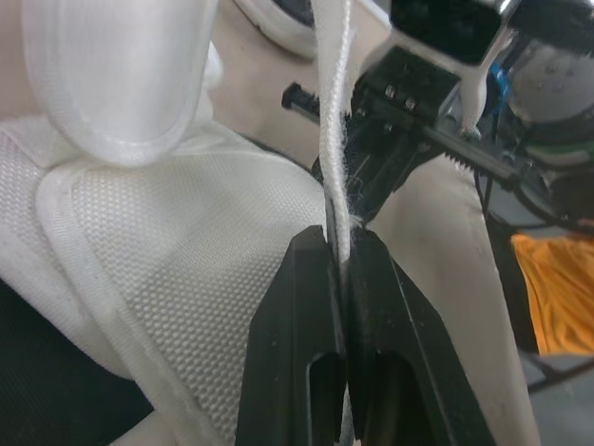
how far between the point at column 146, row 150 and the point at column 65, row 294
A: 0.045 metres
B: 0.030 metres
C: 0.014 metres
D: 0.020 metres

A

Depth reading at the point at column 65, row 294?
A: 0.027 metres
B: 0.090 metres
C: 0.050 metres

B

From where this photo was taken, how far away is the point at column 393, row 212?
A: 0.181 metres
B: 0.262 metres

B

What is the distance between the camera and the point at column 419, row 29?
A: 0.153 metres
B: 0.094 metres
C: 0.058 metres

A

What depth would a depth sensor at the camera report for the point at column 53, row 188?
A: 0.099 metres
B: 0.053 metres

A

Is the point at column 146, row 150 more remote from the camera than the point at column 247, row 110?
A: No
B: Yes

A

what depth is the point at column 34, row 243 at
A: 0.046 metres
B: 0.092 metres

B

